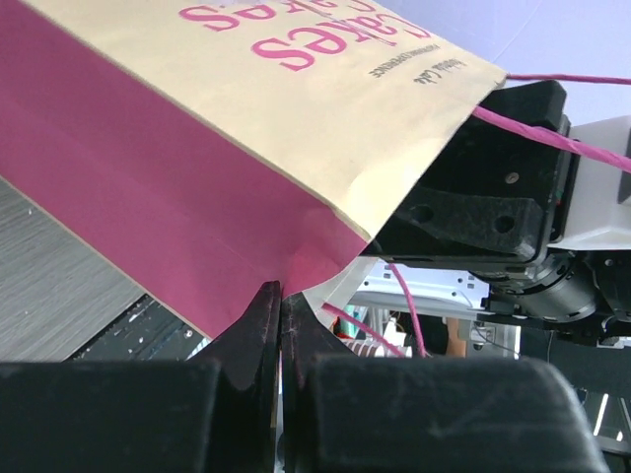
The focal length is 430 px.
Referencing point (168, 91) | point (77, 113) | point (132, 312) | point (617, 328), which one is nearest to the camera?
point (168, 91)

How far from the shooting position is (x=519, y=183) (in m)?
0.190

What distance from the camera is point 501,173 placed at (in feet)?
0.649

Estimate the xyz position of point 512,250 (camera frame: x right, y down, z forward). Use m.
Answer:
(0.075, 0.006, 0.168)

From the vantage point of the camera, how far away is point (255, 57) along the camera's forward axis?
136mm

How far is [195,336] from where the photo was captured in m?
0.513

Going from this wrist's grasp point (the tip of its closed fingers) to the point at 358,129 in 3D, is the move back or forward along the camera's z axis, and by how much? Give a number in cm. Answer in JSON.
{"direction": "back", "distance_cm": 2.2}

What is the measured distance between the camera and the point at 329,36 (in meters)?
0.160

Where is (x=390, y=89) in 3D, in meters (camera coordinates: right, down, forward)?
(0.025, -0.050, 0.147)

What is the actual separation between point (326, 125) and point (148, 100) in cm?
5.2

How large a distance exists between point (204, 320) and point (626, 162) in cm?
16.5

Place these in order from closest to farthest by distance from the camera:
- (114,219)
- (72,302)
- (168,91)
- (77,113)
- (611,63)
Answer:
1. (168,91)
2. (77,113)
3. (114,219)
4. (72,302)
5. (611,63)

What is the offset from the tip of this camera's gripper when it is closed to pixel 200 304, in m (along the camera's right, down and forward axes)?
(-0.033, 0.009, 0.019)

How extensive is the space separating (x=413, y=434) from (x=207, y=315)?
148mm

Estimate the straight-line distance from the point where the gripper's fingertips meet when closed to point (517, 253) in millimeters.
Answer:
94

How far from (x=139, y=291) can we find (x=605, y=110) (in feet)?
2.177

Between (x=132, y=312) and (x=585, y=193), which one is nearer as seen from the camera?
(x=585, y=193)

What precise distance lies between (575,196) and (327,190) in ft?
0.424

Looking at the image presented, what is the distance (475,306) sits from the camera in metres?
0.530

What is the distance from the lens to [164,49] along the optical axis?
12.7cm

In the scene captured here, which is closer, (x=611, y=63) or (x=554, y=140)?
(x=554, y=140)

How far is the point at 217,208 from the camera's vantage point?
130 millimetres

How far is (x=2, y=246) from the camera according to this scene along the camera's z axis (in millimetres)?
292

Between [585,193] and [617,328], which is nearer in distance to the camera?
[585,193]

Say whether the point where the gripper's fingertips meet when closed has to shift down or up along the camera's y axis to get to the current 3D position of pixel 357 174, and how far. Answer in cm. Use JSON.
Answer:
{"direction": "up", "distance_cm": 3.5}

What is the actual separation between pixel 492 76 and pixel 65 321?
35.9cm

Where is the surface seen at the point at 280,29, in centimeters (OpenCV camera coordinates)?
(-1.3, -7.6, 15.6)
